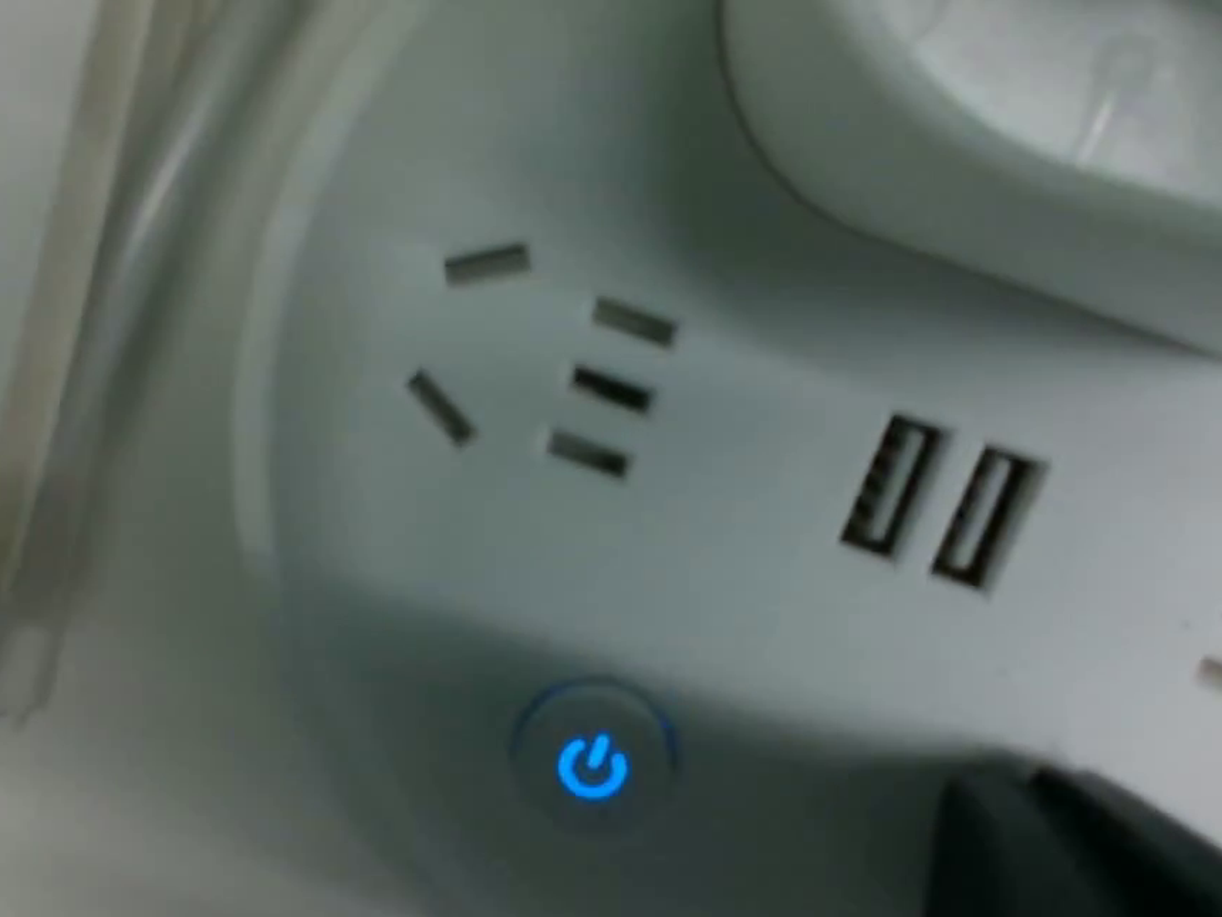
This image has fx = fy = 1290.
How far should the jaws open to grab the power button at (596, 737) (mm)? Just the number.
16
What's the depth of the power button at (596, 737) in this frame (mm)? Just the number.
124
